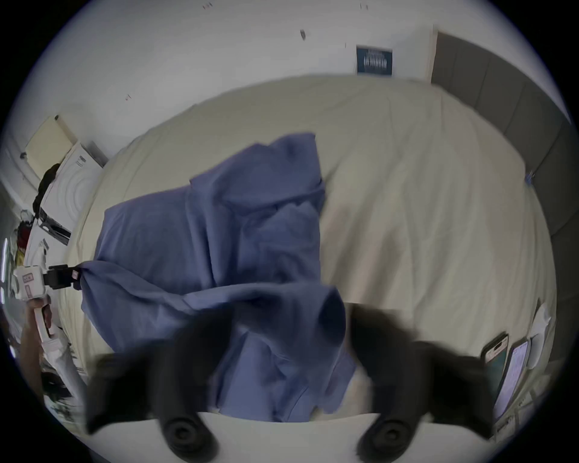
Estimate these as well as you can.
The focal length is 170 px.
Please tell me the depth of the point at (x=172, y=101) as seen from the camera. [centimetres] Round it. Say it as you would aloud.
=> Fifty-nine centimetres
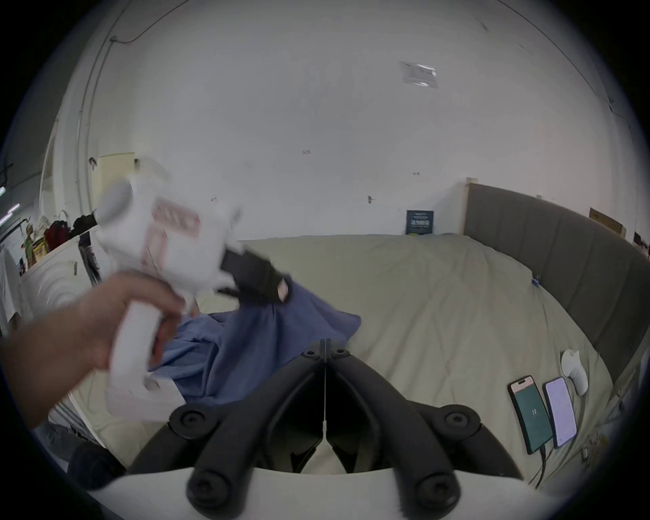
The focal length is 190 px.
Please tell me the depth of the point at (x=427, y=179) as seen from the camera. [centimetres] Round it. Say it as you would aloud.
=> Ninety-five centimetres
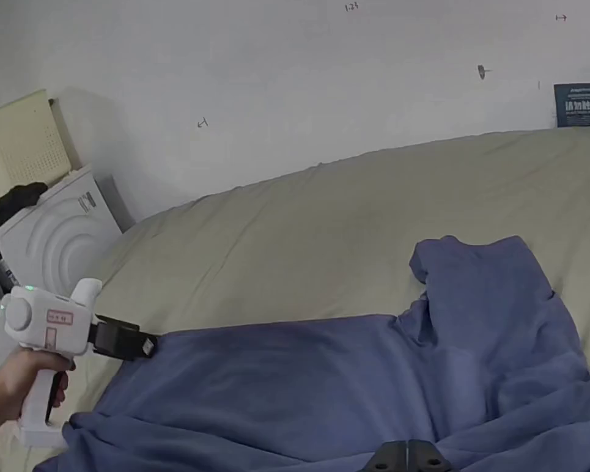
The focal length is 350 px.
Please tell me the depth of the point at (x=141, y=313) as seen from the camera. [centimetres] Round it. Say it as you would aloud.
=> Sixty-three centimetres
